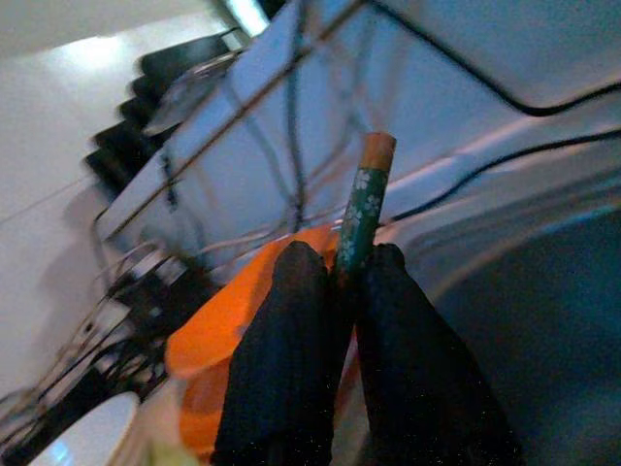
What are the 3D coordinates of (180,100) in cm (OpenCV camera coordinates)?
(-13.7, -13.1, 40.6)

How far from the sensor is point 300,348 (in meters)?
0.064

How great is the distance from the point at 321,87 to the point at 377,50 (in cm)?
6.7

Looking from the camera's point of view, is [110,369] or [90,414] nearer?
[90,414]

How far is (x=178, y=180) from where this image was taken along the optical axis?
58.3 centimetres

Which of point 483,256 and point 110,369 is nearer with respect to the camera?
point 483,256

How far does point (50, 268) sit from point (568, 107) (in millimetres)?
819

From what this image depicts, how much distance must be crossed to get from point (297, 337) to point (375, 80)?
32.3 cm

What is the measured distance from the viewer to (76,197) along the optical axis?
0.779 m

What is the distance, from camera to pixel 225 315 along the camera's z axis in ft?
1.341

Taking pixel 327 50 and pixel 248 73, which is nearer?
pixel 327 50

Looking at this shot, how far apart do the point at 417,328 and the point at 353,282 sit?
2.5cm

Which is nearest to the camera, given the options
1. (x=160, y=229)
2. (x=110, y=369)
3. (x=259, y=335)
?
(x=259, y=335)

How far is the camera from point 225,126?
458mm

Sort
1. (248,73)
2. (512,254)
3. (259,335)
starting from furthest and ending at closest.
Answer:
(248,73) > (512,254) > (259,335)

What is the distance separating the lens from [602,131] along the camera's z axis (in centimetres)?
28.2

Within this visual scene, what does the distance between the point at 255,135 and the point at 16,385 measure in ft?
1.952

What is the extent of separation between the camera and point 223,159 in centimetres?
50.1

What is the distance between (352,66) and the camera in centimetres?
34.6

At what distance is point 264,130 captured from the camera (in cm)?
43.5

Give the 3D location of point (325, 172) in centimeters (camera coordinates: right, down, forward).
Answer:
(1.6, -5.9, 43.1)

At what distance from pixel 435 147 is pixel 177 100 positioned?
267 millimetres

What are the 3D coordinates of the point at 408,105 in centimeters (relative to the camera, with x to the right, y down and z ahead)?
(8.8, -10.9, 35.2)
